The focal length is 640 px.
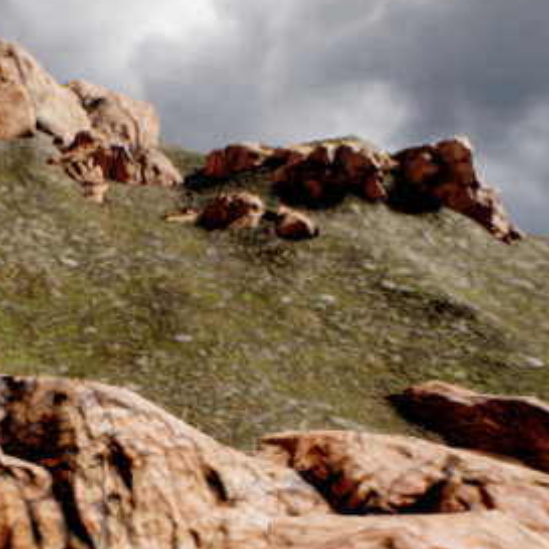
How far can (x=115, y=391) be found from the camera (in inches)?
977

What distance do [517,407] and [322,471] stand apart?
13.6 m

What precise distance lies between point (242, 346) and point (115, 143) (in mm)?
41797

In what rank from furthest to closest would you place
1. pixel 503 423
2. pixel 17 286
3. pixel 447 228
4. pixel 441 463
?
pixel 447 228 → pixel 17 286 → pixel 503 423 → pixel 441 463

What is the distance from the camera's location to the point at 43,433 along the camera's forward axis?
71.9 feet

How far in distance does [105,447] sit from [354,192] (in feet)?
167

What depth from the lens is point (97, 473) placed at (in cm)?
2120

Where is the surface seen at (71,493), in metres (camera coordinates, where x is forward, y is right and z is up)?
(20.15, -6.81, -7.37)

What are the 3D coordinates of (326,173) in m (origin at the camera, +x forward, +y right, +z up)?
(69.38, 4.43, 9.26)

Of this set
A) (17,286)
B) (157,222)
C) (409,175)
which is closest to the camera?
(17,286)

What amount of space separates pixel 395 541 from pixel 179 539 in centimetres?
747

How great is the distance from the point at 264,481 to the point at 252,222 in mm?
38517

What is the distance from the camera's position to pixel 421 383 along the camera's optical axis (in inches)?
1701

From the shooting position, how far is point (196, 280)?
52.1 m

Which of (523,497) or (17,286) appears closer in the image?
(523,497)

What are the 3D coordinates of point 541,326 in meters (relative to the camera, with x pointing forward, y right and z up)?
(53.69, 19.28, -4.52)

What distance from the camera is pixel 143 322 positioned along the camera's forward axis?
143ft

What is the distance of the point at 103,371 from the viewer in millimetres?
36618

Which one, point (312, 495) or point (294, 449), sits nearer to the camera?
point (312, 495)

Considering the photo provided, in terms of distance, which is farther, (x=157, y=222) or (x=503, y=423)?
(x=157, y=222)

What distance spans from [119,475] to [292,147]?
197 feet

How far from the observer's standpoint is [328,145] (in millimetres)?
71398

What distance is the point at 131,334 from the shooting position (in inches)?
1635
